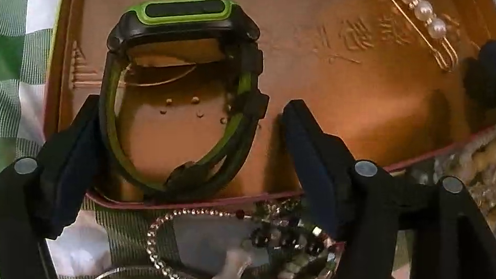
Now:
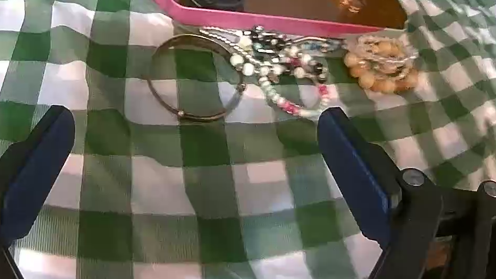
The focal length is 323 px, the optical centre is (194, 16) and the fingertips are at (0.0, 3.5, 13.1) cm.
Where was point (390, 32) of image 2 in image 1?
out of view
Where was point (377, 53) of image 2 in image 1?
[482, 176]
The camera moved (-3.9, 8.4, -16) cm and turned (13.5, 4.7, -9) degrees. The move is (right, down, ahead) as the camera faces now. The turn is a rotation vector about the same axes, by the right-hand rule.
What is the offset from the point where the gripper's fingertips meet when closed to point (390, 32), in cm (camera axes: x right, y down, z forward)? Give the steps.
Same point in image 1: out of view, so can't triangulate
Depth ~ 25.4 cm
Right of the camera ~ 17.8 cm
Down from the camera ~ 1.4 cm
From the fingertips = (right, down, depth) - fingertips = (17.8, 1.4, 25.4) - (0.0, 3.5, 13.1) = (17.8, -2.1, 12.3) cm
Would closing now pinch that exact spot? no
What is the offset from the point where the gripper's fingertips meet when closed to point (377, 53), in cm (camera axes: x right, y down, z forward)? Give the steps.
Same point in image 1: (482, 176)
Lens distortion: too large to triangulate
Depth ~ 23.9 cm
Right of the camera ~ 15.4 cm
Down from the camera ~ 3.1 cm
From the fingertips = (right, down, depth) - fingertips = (15.4, 3.1, 23.9) - (0.0, 3.5, 13.1) = (15.4, -0.4, 10.8) cm
Would closing now pinch that exact spot? no
